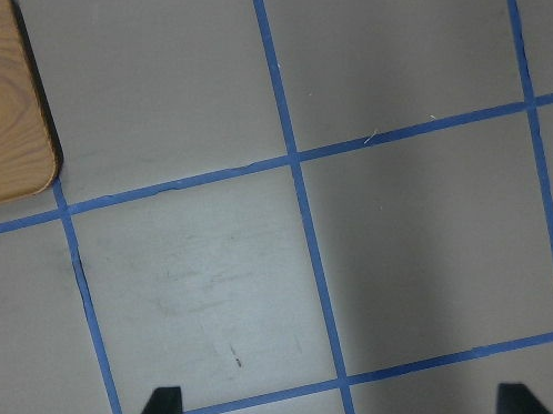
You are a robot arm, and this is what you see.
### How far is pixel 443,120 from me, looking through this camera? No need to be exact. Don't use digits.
five hundred six millimetres

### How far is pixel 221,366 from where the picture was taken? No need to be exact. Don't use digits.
five hundred forty-one millimetres

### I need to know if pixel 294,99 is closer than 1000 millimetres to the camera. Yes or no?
yes

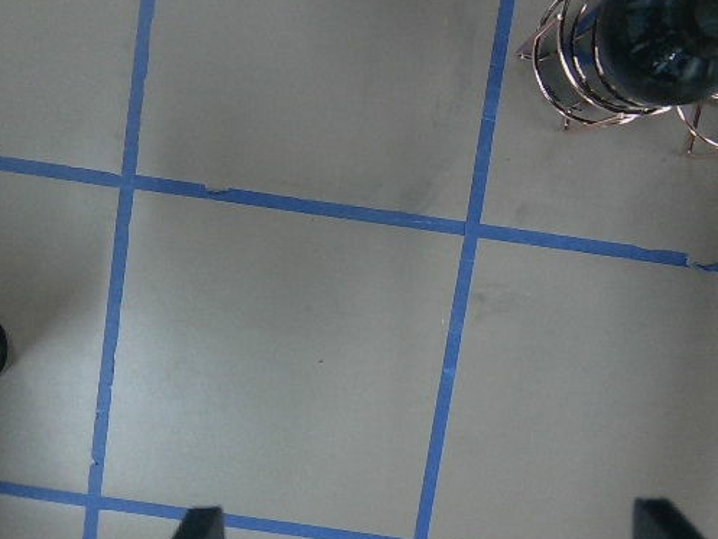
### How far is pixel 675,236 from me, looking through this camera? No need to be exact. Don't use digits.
four hundred sixty-three millimetres

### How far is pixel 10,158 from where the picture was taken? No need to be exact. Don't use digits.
four hundred seventy-five millimetres

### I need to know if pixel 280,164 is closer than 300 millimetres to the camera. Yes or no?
no

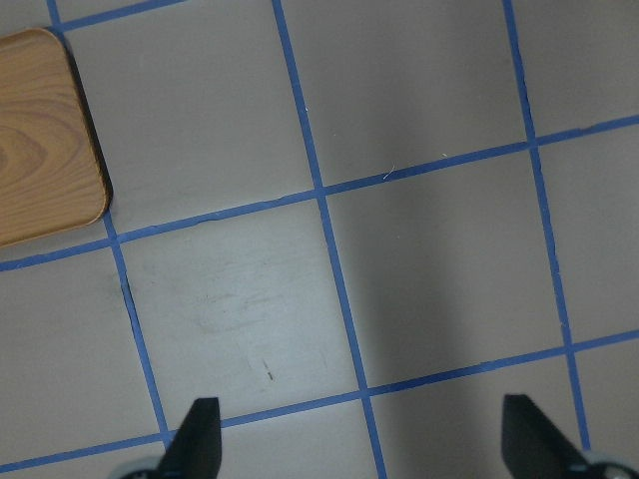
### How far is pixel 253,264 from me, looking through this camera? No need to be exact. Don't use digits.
five hundred twenty-seven millimetres

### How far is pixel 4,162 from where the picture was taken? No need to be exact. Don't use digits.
five hundred seventeen millimetres

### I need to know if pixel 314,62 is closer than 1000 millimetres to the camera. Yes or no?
yes

